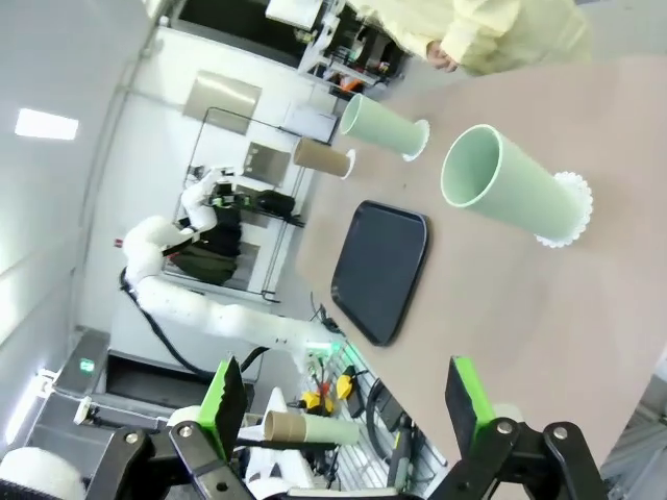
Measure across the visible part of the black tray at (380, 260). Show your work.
True size ~ 26.1 cm
Edge pixels: (358, 328), (398, 208)
Size in the image = sqrt((398 - 358)**2 + (328 - 208)**2) = 126 px
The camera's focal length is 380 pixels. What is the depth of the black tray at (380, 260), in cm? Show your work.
Distance from the camera = focal length * true size / size in the image = 380 * 26.1 / 126 = 78.7 cm
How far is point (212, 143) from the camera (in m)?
4.245
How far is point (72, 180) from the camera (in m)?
3.097
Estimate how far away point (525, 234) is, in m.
0.447
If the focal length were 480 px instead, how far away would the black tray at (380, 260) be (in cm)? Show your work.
Distance from the camera = focal length * true size / size in the image = 480 * 26.1 / 126 = 99.4 cm
